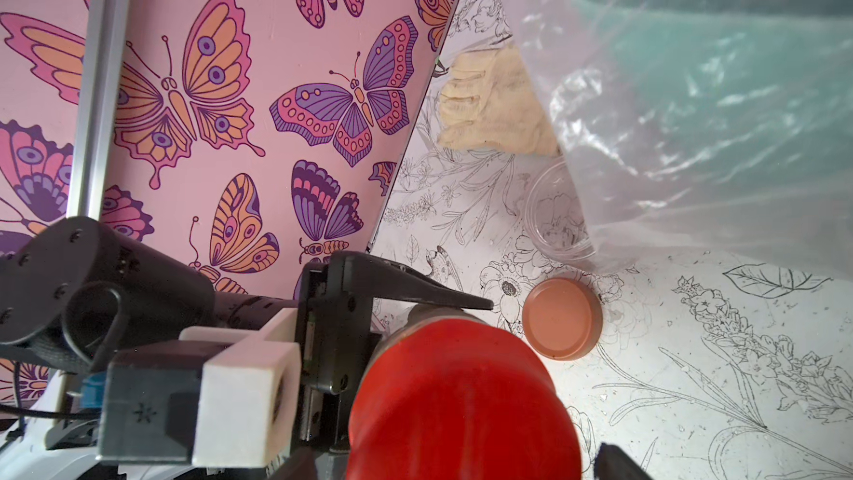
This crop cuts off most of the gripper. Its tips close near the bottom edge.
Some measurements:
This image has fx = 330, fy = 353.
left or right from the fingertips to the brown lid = Right
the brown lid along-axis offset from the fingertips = 22.7 centimeters
